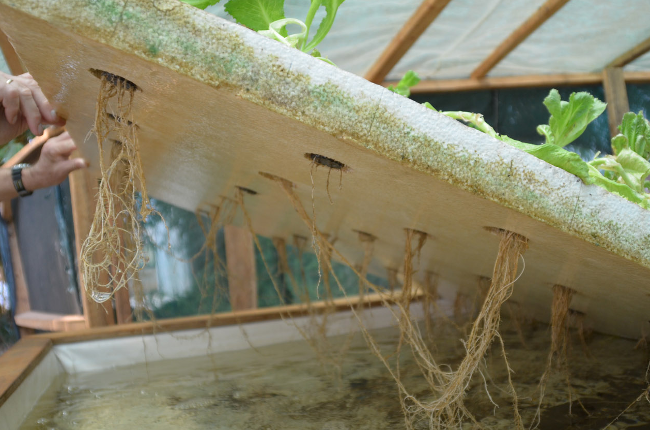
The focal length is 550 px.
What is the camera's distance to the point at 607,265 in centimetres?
119

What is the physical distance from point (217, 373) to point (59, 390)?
648mm

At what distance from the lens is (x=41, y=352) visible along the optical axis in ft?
7.44

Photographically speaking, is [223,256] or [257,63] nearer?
[257,63]

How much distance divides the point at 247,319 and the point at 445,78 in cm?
258

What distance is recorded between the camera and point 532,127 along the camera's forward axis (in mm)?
4859

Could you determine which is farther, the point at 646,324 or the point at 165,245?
the point at 165,245

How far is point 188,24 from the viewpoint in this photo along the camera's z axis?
2.61 feet

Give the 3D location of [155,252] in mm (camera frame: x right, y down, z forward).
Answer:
(-1342, 295, 4300)

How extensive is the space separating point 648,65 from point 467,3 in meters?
2.20

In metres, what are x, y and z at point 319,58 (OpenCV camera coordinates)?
(-0.01, -0.29, 1.01)

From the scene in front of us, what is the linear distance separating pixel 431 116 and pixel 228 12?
1.34 ft

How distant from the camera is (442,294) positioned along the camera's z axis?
11.2 ft

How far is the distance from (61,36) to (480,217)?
84 centimetres

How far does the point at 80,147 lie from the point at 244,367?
119cm

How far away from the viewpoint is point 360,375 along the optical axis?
2237mm

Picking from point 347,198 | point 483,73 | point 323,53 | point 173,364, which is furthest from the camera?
point 483,73

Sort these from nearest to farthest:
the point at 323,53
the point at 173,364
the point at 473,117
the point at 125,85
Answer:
1. the point at 125,85
2. the point at 473,117
3. the point at 173,364
4. the point at 323,53

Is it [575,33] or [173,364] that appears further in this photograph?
[575,33]

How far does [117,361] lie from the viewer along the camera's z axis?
8.60 feet

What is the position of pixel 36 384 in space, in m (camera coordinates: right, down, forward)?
(-1.12, 0.66, 2.09)

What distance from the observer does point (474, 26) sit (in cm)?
357

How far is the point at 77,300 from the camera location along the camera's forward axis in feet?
12.1
